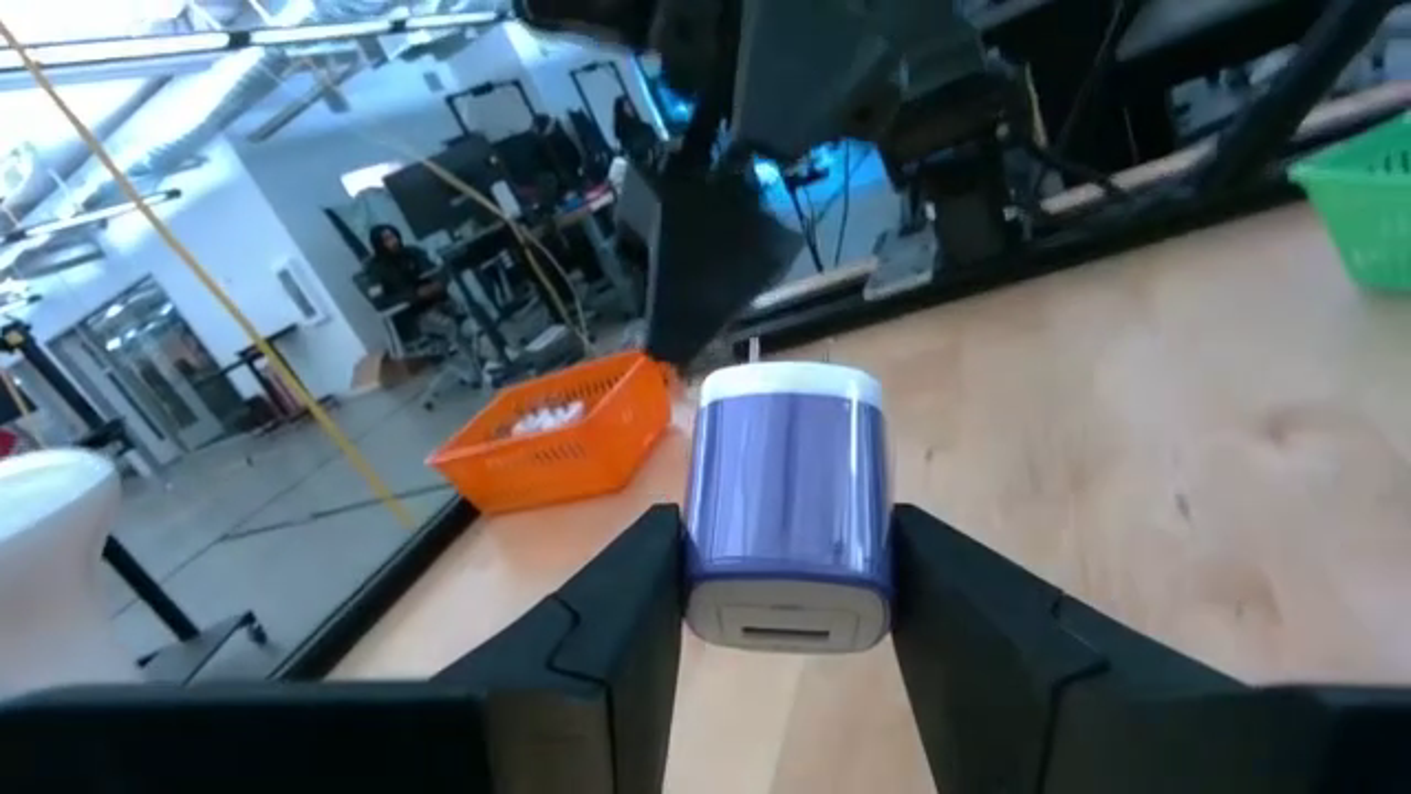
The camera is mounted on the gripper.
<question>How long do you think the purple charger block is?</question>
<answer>Approximately 4.1 centimetres</answer>
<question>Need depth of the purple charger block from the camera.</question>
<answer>Approximately 9.4 centimetres</answer>
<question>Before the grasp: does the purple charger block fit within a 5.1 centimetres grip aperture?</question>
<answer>Yep</answer>
